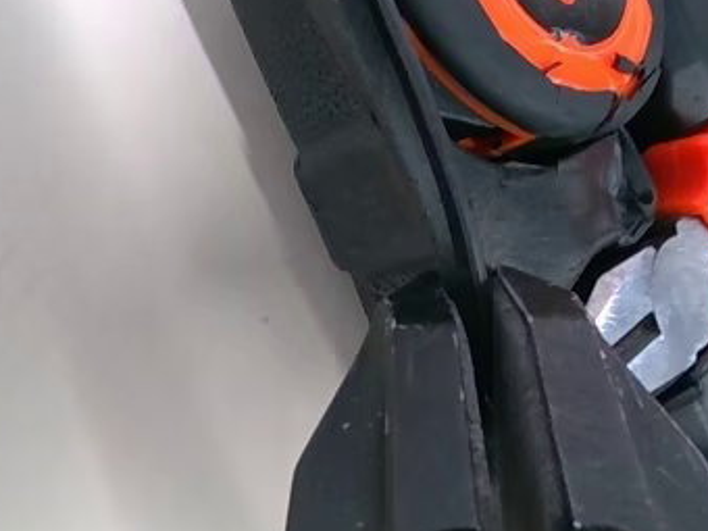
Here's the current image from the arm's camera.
distance from camera to the spot at pixel (504, 192)? Give it in m.
Answer:
Approximately 0.110 metres.
Is the spot at pixel (400, 13) more distant from the camera than 0.07 metres?
Answer:
Yes.
How far away from the viewer does the spot at pixel (236, 529) sit? Give it in m.
Answer:
Approximately 0.110 metres.
